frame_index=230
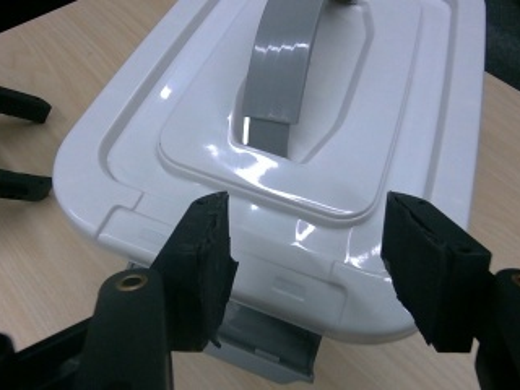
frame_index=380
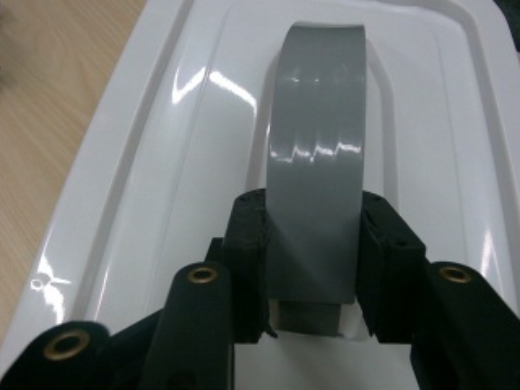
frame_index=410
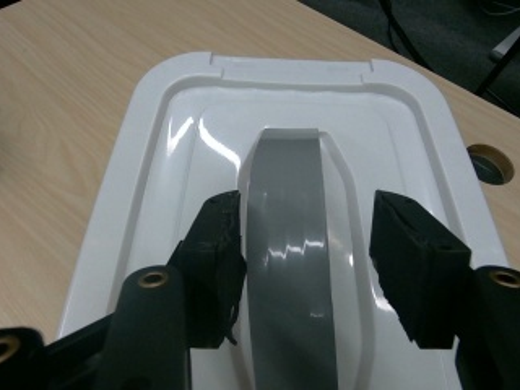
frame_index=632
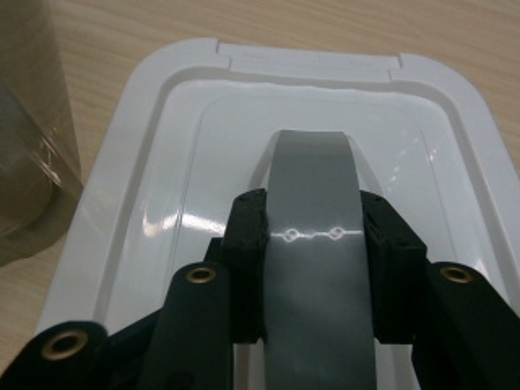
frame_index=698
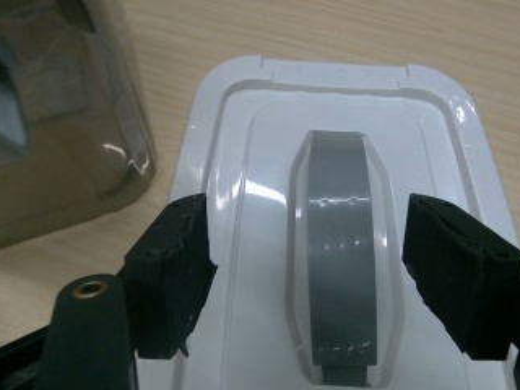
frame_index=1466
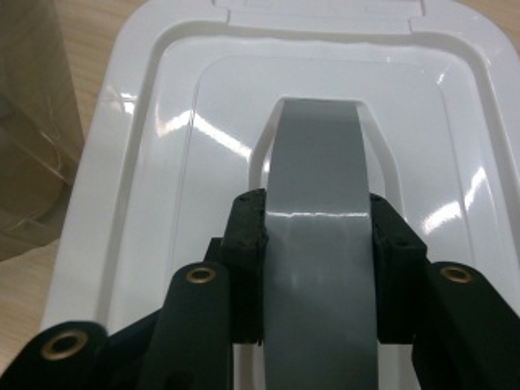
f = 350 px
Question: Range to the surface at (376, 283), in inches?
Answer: 3.0 inches.

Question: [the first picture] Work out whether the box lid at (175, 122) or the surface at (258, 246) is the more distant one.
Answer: Probably the box lid at (175, 122).

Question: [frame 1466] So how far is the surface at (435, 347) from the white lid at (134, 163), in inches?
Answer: My estimate is 5.8 inches.

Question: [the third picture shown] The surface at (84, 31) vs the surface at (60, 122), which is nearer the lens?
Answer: It's the surface at (60, 122).

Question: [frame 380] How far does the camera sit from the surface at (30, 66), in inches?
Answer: Approximately 12.4 inches.

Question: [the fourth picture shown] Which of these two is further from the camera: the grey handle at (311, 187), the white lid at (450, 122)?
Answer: The white lid sits farther back.

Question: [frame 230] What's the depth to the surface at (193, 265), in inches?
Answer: The surface at (193, 265) sits about 2.7 inches away.

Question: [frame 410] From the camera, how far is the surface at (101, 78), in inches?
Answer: Roughly 15.1 inches from the viewpoint.

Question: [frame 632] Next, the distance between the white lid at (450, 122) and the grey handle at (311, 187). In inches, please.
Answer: Roughly 5.7 inches in a straight line.

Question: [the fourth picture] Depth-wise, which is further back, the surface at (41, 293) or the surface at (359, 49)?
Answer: The farther one is the surface at (359, 49).

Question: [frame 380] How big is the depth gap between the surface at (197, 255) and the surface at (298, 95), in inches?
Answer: Close to 2.4 inches.

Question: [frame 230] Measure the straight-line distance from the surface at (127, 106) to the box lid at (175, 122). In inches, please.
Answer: Close to 1.0 inches.

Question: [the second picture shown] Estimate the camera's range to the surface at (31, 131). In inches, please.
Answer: 11.3 inches from the camera.

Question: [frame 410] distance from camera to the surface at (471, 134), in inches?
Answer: 13.9 inches or so.

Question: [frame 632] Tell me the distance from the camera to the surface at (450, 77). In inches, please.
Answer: About 8.0 inches.

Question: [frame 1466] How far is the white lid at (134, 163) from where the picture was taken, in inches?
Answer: Approximately 6.7 inches.

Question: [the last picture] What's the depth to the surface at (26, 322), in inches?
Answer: Looks like 6.2 inches.

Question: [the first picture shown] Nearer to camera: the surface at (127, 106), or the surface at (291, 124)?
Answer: Going with the surface at (291, 124).

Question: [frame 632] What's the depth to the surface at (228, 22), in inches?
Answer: It's roughly 8.9 inches from the lens.

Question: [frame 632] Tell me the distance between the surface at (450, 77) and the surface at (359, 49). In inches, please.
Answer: I'd say 2.3 inches.

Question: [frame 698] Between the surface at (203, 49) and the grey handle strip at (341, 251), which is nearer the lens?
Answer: It looks like the grey handle strip at (341, 251) is nearer.

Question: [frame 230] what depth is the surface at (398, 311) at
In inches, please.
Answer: It's roughly 4.5 inches from the lens.

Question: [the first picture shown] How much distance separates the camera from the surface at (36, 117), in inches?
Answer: 12.7 inches or so.

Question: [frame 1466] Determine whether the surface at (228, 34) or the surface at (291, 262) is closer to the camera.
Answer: Should be the surface at (291, 262).

